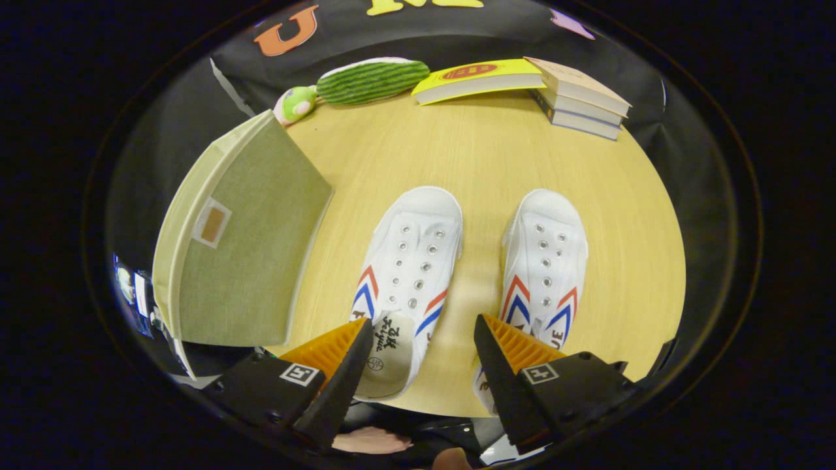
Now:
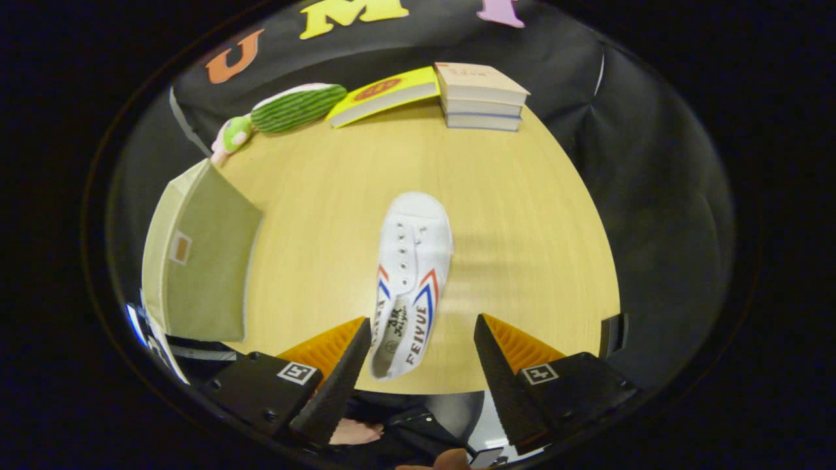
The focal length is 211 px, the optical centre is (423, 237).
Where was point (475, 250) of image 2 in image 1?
[594, 265]
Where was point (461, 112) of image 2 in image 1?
[567, 110]
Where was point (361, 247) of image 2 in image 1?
[475, 247]
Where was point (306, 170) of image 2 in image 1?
[392, 145]
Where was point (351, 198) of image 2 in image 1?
[458, 184]
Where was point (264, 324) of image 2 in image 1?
[317, 329]
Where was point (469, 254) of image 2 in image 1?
[589, 269]
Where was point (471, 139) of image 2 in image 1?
[575, 140]
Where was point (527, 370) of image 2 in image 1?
on the gripper
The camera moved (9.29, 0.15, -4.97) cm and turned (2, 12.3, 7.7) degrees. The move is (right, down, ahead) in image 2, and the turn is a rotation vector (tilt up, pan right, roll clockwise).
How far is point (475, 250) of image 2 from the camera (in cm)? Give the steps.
Same point in image 1: (594, 265)
Lens distortion: too large to triangulate
Depth by eye ≈ 27.1 cm
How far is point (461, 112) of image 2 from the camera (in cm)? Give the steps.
Same point in image 1: (567, 110)
Lens distortion: too large to triangulate
Depth by eye ≈ 35.8 cm
